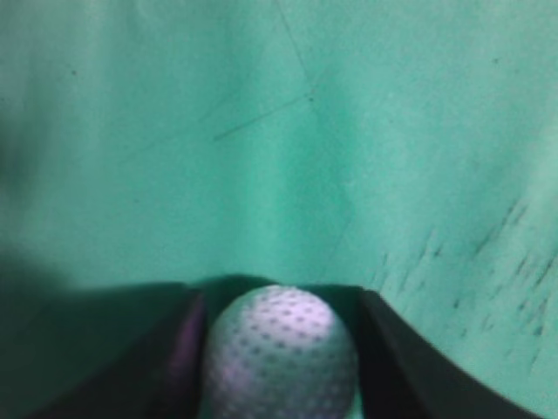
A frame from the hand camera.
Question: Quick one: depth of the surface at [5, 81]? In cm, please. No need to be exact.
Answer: 12 centimetres.

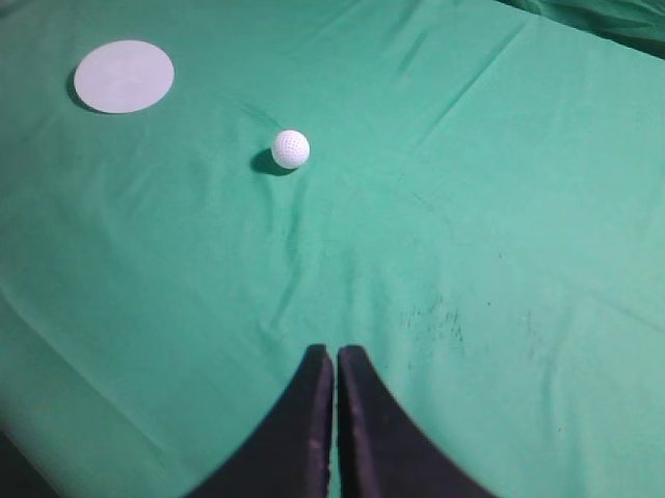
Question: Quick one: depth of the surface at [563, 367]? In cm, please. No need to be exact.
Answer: 42 centimetres.

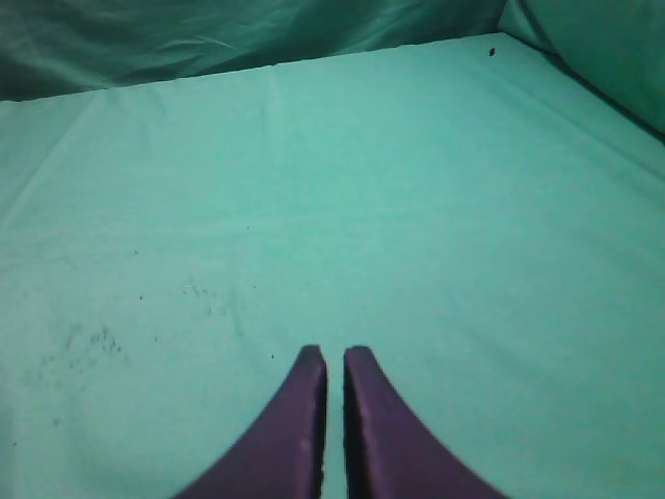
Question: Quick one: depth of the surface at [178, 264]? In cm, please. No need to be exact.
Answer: 38 centimetres.

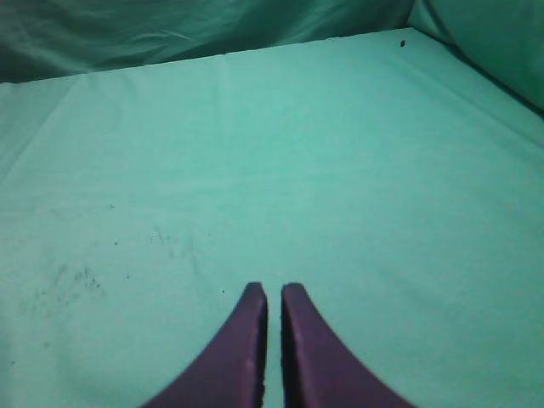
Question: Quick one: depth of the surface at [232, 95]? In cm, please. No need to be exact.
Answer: 56 centimetres.

